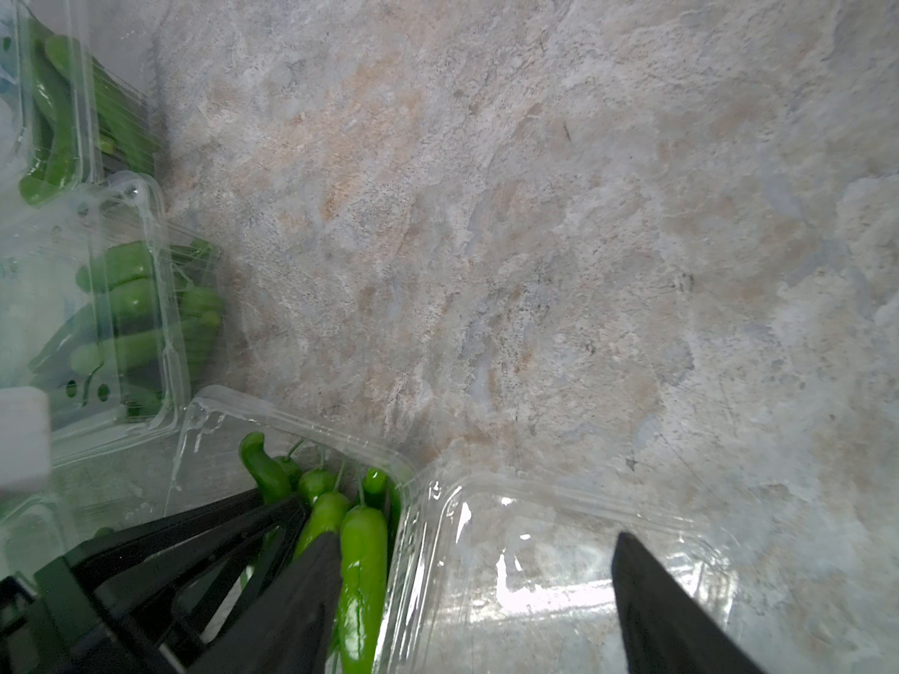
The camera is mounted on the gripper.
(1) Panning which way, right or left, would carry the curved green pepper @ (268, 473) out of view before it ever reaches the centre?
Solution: right
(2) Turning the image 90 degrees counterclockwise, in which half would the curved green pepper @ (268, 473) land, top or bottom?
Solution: bottom
